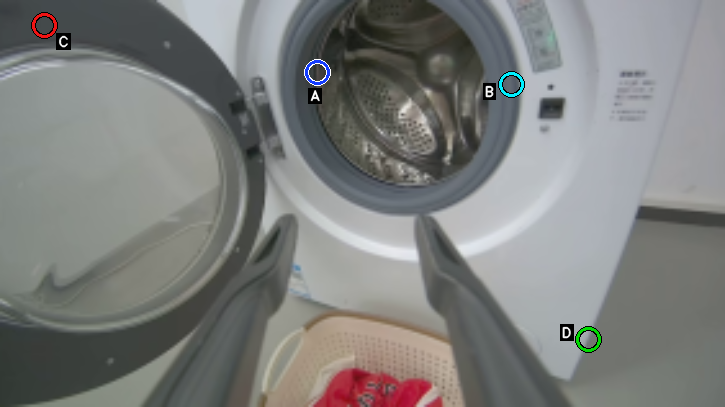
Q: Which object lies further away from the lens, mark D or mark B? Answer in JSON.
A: {"result": "mark D"}
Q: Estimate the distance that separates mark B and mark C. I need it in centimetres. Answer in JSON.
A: {"result_cm": 50.8}
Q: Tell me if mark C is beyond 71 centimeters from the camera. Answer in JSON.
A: {"result": false}
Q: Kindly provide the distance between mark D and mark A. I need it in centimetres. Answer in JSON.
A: {"result_cm": 58.7}
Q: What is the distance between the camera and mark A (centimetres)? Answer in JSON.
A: {"result_cm": 48.6}
